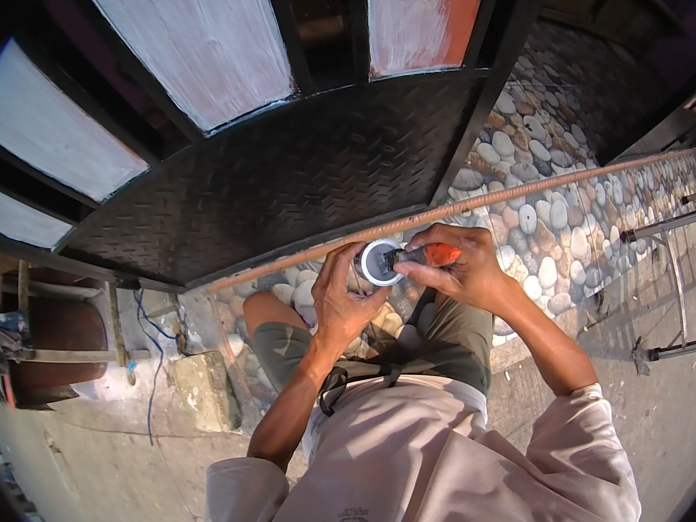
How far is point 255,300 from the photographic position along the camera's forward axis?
2.031ft

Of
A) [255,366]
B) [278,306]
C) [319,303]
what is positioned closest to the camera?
[319,303]

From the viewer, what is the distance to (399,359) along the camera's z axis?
690 millimetres

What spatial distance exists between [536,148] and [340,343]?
832 millimetres

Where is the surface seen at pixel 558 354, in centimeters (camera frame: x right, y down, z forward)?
(24.8, 11.2, 24.4)

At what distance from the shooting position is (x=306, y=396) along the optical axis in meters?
0.330

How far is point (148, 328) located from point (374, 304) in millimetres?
954

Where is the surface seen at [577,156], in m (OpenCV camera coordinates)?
(0.787, -0.373, 0.663)

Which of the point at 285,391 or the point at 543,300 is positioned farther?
the point at 543,300

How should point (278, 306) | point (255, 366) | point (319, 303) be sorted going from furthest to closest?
1. point (255, 366)
2. point (278, 306)
3. point (319, 303)

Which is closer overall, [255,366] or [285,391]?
[285,391]

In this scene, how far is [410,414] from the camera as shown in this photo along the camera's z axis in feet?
1.080

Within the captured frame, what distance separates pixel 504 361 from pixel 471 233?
0.645 m

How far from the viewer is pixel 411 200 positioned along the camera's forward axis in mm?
592

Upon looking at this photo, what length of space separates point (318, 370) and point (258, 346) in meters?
0.293

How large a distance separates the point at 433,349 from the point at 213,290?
57.8 centimetres

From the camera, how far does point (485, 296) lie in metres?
0.240

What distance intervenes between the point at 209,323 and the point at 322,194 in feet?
1.806

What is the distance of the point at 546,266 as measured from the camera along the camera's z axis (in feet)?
2.186

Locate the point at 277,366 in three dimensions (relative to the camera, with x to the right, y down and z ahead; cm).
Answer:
(-14.8, 21.5, 52.8)

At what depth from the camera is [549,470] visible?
0.162m

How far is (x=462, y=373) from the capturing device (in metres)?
0.469

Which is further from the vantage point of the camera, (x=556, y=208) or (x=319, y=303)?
(x=556, y=208)
